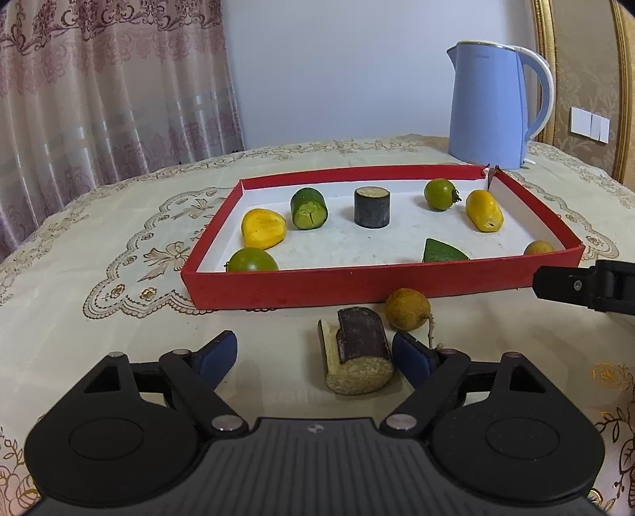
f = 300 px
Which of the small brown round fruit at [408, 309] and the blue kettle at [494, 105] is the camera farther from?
The blue kettle, it's more distant.
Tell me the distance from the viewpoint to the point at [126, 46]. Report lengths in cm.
The depth is 62.3 cm.
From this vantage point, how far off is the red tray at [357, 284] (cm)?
The depth is 18.2 cm.
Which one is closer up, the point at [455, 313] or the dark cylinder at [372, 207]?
I'd say the point at [455, 313].
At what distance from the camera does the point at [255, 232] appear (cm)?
It's roughly 25.1 cm from the lens.
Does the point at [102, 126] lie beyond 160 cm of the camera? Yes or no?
no
